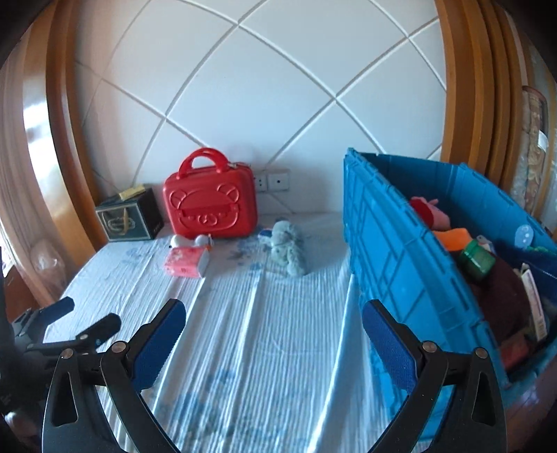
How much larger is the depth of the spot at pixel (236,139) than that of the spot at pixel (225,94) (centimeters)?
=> 9.4 centimetres
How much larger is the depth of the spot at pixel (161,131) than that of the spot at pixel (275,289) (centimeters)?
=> 11.5 centimetres
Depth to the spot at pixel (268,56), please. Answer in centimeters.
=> 50.4 centimetres
